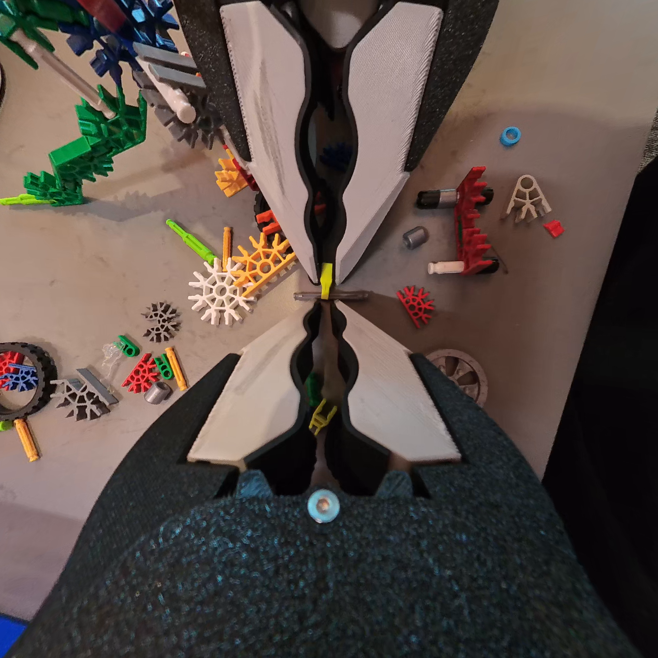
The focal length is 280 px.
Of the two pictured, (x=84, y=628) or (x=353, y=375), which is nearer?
(x=84, y=628)

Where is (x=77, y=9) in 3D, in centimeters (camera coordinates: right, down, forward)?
(-7.9, -10.1, 8.7)

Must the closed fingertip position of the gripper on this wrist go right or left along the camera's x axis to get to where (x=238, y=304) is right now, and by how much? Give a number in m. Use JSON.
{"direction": "left", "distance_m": 0.052}

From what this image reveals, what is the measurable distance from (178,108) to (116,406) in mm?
152

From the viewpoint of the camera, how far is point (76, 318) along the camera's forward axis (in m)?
0.162

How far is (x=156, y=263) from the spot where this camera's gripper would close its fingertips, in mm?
105

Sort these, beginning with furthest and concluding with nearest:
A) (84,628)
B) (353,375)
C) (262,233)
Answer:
1. (262,233)
2. (353,375)
3. (84,628)

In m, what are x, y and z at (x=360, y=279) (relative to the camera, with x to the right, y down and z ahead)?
(0.018, -0.028, 0.155)

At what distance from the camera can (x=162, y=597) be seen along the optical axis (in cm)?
4.1

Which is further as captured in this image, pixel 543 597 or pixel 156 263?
pixel 156 263

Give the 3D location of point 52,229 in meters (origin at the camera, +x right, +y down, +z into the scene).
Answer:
(-0.167, -0.060, 0.167)

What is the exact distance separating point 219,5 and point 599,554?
0.864 feet

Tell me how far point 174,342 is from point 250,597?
5.67 inches

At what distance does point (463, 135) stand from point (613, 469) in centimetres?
18.4

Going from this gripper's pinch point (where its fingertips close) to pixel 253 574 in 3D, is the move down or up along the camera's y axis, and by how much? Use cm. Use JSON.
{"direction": "down", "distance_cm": 5.4}

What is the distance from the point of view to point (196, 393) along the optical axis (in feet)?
0.260

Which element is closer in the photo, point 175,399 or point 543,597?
point 543,597

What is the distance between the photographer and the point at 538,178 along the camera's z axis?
152mm

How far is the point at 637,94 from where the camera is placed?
0.151 m

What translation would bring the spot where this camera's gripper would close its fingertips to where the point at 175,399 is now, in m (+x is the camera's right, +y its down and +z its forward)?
(-0.087, 0.055, 0.004)

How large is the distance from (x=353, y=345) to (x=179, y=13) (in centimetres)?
11.4

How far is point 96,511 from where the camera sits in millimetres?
61

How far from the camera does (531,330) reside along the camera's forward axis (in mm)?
147

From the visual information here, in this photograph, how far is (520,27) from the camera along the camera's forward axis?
0.515 ft

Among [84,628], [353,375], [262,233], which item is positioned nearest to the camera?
[84,628]

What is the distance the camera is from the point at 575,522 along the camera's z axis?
0.453 feet

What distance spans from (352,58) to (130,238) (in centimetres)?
15.1
